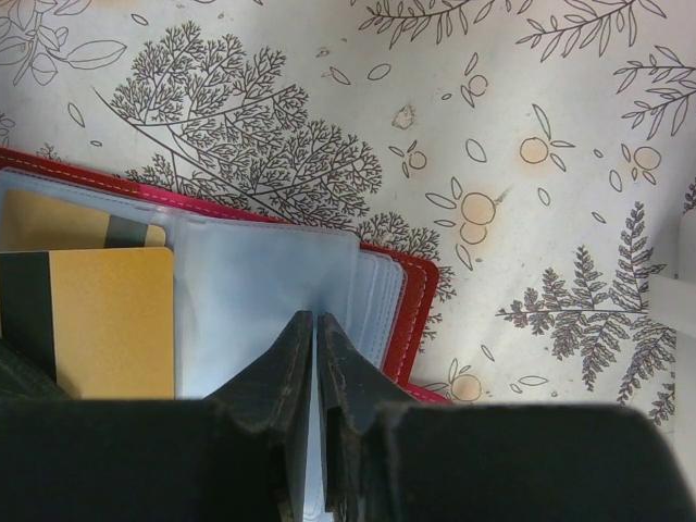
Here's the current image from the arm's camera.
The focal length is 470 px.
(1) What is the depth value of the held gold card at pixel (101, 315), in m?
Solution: 0.134 meters
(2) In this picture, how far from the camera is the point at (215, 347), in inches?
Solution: 5.9 inches
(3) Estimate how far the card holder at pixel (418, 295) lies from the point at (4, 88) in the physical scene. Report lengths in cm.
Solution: 15.3 centimeters
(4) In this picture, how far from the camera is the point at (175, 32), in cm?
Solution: 14.5 centimeters
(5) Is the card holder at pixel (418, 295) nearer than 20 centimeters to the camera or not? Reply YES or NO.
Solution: YES
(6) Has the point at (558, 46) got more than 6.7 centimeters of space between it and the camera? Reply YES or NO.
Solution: YES
